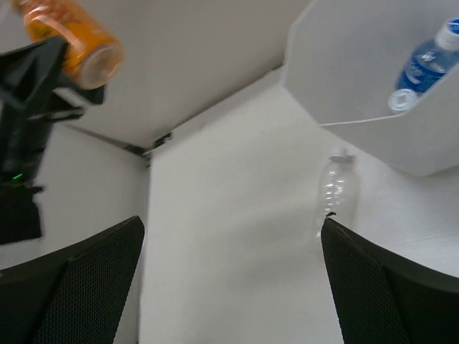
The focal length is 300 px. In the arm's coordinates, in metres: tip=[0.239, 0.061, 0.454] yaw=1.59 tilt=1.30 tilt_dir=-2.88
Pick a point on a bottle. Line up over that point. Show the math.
Bottle: at (435, 56)
Spot straight below the gripper: (424, 269)
Error right in the image ≈ 0.085 m
Error up in the image ≈ 0.262 m
Image right, in the arm's axes = (cos(yaw), sin(yaw)) = (cos(1.59), sin(1.59)) = (-0.019, 1.000)
Image up, in the arm's axes = (-sin(yaw), cos(yaw)) = (-1.000, -0.019)
Move = error right × image right + error up × image up = 0.085 × (-0.019, 1.000) + 0.262 × (-1.000, -0.019) = (-0.264, 0.080) m
Target = tip + move = (0.239, 0.061) + (-0.264, 0.080) = (-0.025, 0.141) m
Length of the move = √((-0.264)² + 0.080²) = 0.276 m
Lined up already (within 0.02 m)? 0.276 ≥ 0.02, so no
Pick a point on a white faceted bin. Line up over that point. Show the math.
White faceted bin: at (350, 47)
Spot straight below the gripper: (424, 269)
Error right in the image ≈ -0.009 m
Error up in the image ≈ 0.303 m
Image right, in the arm's axes = (cos(yaw), sin(yaw)) = (cos(1.59), sin(1.59)) = (-0.019, 1.000)
Image up, in the arm's axes = (-sin(yaw), cos(yaw)) = (-1.000, -0.019)
Move = error right × image right + error up × image up = -0.009 × (-0.019, 1.000) + 0.303 × (-1.000, -0.019) = (-0.303, -0.015) m
Target = tip + move = (0.239, 0.061) + (-0.303, -0.015) = (-0.064, 0.046) m
Length of the move = √((-0.303)² + (-0.015)²) = 0.303 m
Lined up already (within 0.02 m)? 0.303 ≥ 0.02, so no
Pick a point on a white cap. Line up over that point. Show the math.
White cap: at (455, 30)
Spot straight below the gripper: (424, 269)
Error right in the image ≈ 0.111 m
Error up in the image ≈ 0.269 m
Image right, in the arm's axes = (cos(yaw), sin(yaw)) = (cos(1.59), sin(1.59)) = (-0.019, 1.000)
Image up, in the arm's axes = (-sin(yaw), cos(yaw)) = (-1.000, -0.019)
Move = error right × image right + error up × image up = 0.111 × (-0.019, 1.000) + 0.269 × (-1.000, -0.019) = (-0.271, 0.106) m
Target = tip + move = (0.239, 0.061) + (-0.271, 0.106) = (-0.032, 0.167) m
Length of the move = √((-0.271)² + 0.106²) = 0.291 m
Lined up already (within 0.02 m)? 0.291 ≥ 0.02, so no
